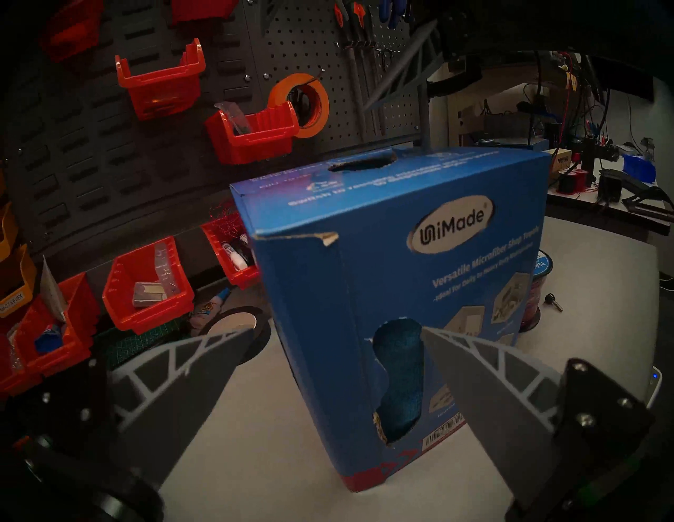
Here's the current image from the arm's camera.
| closest between the surface at (85,294) and the surface at (411,276) | surface at (411,276) |
| the surface at (185,126) depth estimate (mm) | 399 |
| far object the surface at (562,271) vs the surface at (376,312) | surface at (562,271) |
| distance the surface at (251,455) to the surface at (562,271) (mm) | 537 |
| the surface at (251,455) distance to camera (mm) | 234 |
| sensor-to-surface at (468,310) distance (mm) | 150 |
